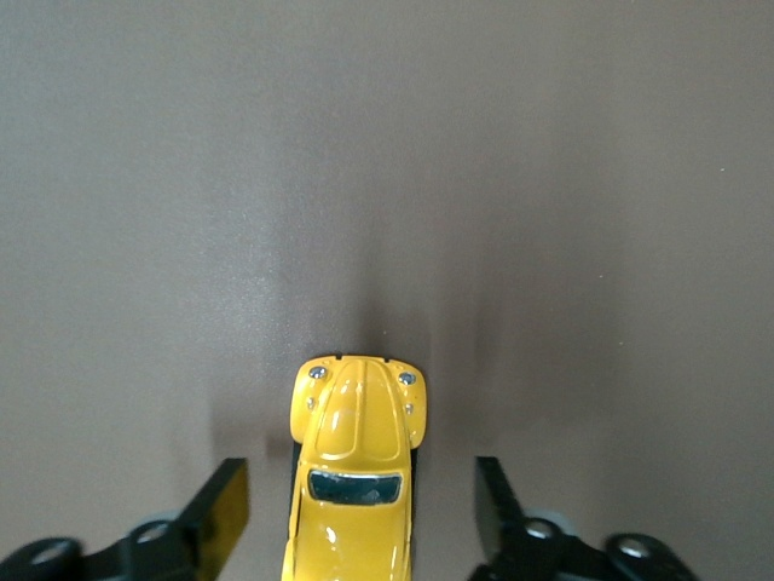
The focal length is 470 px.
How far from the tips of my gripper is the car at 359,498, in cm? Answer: 1.8 centimeters
